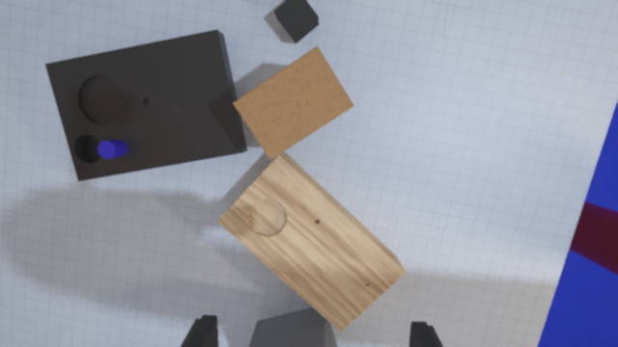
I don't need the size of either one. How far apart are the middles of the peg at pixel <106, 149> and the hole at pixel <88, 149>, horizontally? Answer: 3.2 centimeters
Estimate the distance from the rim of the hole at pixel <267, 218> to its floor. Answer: 0.5 centimeters
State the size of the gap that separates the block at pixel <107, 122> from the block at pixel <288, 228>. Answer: 2.7 centimeters
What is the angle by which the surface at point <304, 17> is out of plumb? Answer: 90°
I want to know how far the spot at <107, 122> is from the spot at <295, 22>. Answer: 21.1 centimeters
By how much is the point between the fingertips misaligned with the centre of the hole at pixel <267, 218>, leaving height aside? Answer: 5.1 centimeters
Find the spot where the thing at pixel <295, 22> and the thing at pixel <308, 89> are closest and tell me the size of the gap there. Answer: 3.2 centimeters
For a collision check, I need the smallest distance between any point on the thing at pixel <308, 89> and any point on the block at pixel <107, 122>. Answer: 2.2 centimeters
